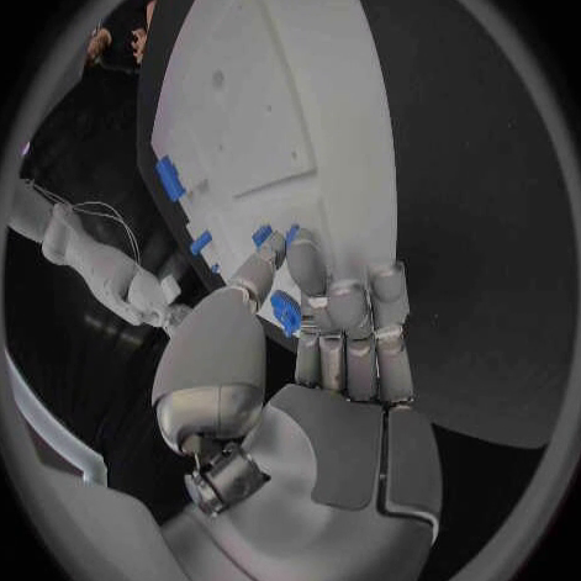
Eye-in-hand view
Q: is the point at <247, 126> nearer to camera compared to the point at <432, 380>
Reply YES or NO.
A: YES
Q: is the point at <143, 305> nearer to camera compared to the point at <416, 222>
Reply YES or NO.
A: NO
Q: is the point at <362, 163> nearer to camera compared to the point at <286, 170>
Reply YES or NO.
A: YES
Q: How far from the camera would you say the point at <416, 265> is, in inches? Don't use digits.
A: four inches
